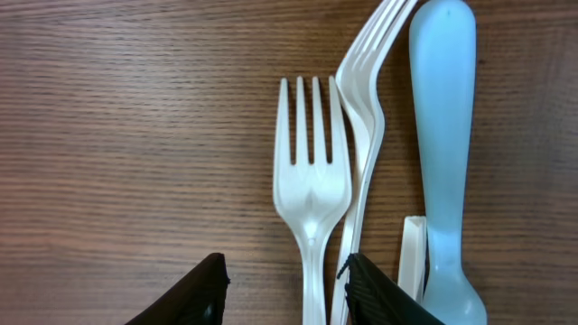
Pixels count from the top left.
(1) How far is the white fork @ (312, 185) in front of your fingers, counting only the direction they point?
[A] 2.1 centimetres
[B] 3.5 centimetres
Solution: [A]
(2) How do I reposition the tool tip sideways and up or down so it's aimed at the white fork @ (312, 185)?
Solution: right by 0.9 centimetres; up by 1.8 centimetres
